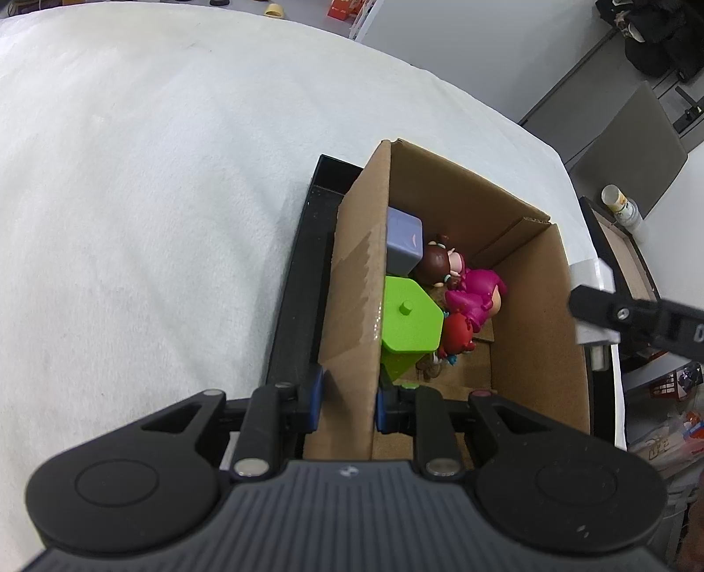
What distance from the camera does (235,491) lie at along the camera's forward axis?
0.050 metres

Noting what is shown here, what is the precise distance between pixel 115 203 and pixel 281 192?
0.138 metres

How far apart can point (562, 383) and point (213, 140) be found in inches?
13.22

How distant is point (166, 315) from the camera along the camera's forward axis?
18.4cm

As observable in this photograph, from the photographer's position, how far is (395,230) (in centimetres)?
21.6

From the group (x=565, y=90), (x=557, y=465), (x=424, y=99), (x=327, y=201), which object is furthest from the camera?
(x=565, y=90)

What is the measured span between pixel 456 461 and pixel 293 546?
1.50 inches

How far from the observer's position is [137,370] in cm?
16.3

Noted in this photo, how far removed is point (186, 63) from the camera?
292 millimetres

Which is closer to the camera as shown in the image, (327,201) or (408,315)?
(408,315)

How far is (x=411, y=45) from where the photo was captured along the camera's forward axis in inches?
46.16

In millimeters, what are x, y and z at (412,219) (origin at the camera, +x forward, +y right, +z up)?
(227, 43, 47)

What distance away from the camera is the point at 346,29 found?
1.446 metres

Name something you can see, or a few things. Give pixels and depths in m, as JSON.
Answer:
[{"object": "green hexagonal block", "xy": [410, 315], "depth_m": 0.184}, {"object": "red toy", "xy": [458, 332], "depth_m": 0.202}, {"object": "magenta toy", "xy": [476, 293], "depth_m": 0.242}, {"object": "lavender cube", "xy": [403, 246], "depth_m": 0.213}, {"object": "brown-haired doll", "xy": [440, 262], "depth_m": 0.244}]

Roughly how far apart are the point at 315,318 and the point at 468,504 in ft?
0.600

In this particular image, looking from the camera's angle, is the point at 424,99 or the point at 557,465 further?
the point at 424,99

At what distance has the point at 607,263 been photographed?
501 millimetres

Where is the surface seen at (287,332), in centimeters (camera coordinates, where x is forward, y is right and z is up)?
(21.0, -4.2, -3.0)
